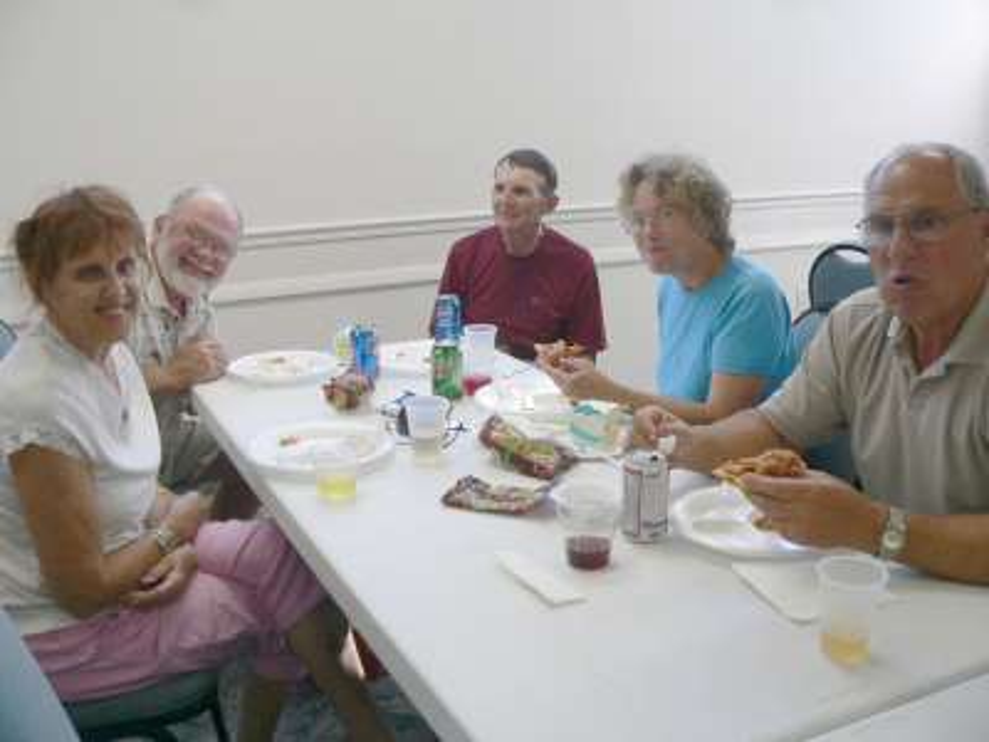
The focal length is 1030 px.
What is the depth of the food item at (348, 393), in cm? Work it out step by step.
Edges: (322, 389), (373, 389)
Physical span ≈ 11.1 cm
Apparent span = 373 - 322 = 51 px
Distance from the camera = focal length · physical span / apparent span = 1030 · 11.1 / 51 = 224.2 cm
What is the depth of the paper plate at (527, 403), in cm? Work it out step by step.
Edges: (475, 395), (569, 407)
Physical span ≈ 20.4 cm
Apparent span = √((569 - 475)² + (407 - 395)²) = 95 px
Distance from the camera = focal length · physical span / apparent span = 1030 · 20.4 / 95 = 221.2 cm
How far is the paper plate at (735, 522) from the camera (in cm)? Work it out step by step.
Edges: (684, 494), (809, 556)
Physical span ≈ 21.2 cm
Apparent span = √((809 - 684)² + (556 - 494)²) = 140 px
Distance from the camera = focal length · physical span / apparent span = 1030 · 21.2 / 140 = 156.0 cm
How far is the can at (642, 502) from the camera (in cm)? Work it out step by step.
Edges: (646, 450), (643, 543)
Physical span ≈ 14.1 cm
Apparent span = √((646 - 643)² + (543 - 450)²) = 93 px
Distance from the camera = focal length · physical span / apparent span = 1030 · 14.1 / 93 = 156.2 cm
